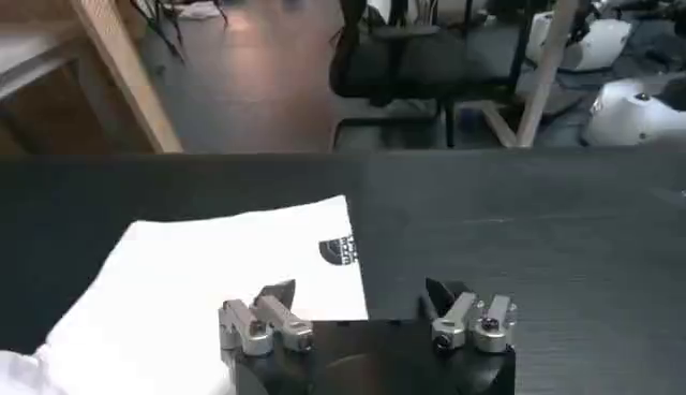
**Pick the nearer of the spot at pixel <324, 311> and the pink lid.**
I can't find the pink lid in this picture.

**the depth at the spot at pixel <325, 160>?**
Looks like 35 cm.

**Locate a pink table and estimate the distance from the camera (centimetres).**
I can't answer that: there isn't a pink table in the photo.

